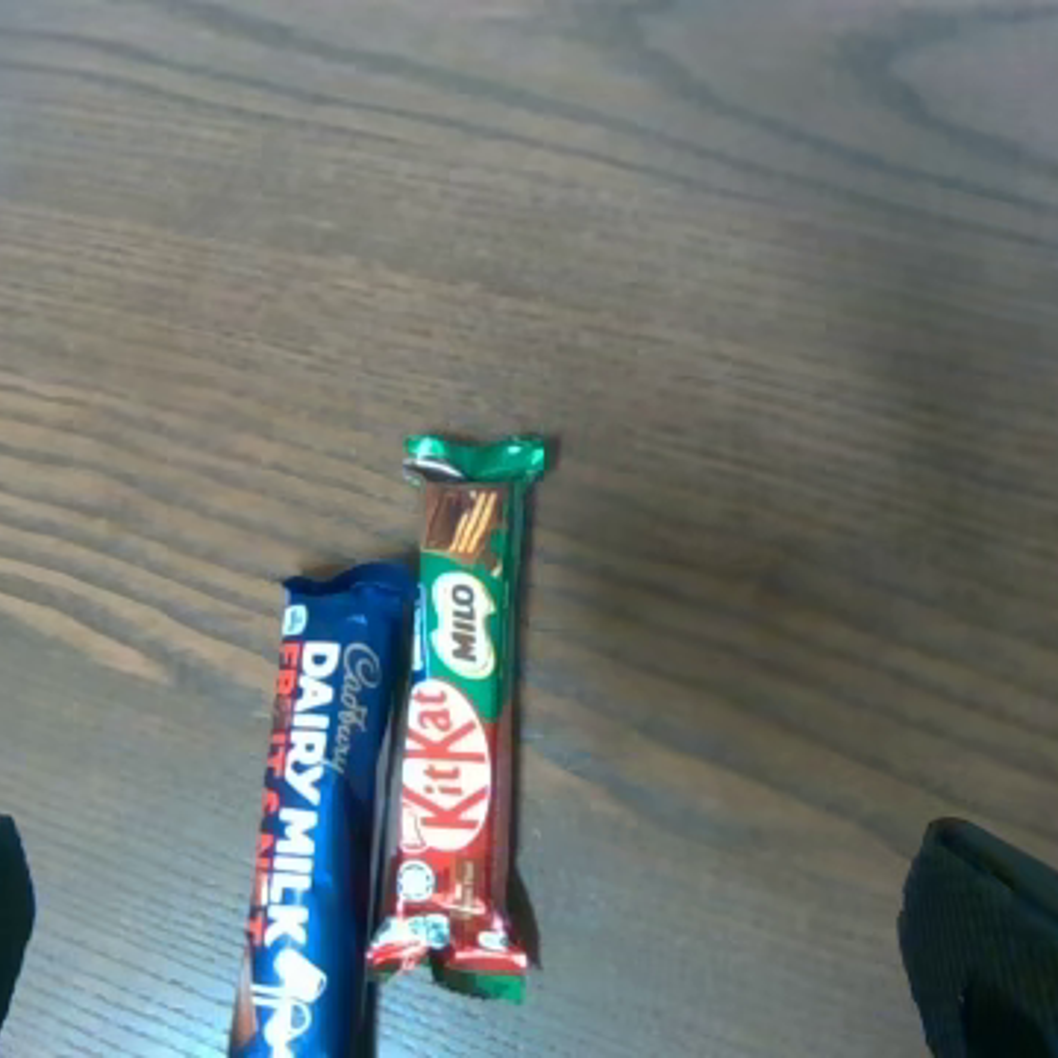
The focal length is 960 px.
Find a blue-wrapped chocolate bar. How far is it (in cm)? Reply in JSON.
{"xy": [348, 612], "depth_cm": 25.0}
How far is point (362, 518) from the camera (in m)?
0.279
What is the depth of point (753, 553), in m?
0.261
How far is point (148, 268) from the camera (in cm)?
31.6
